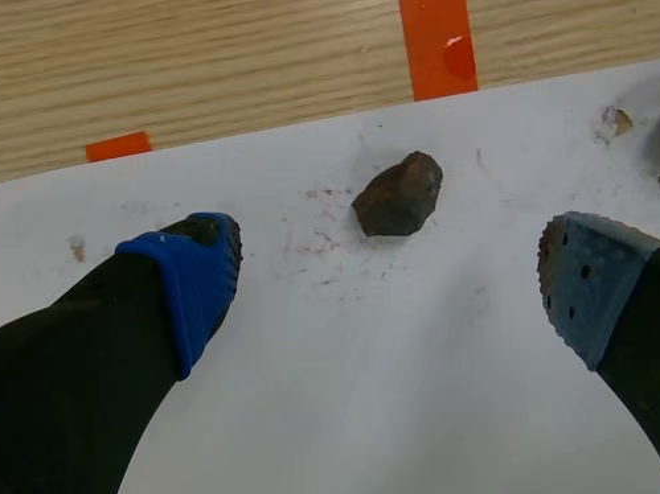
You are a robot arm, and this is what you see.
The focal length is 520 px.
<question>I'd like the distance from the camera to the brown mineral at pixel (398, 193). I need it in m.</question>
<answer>0.144</answer>
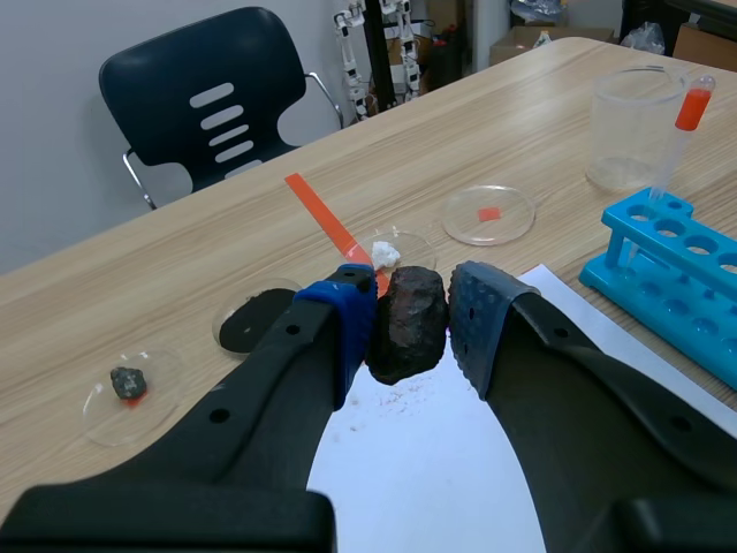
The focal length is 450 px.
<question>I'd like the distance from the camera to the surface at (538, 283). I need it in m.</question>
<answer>0.375</answer>
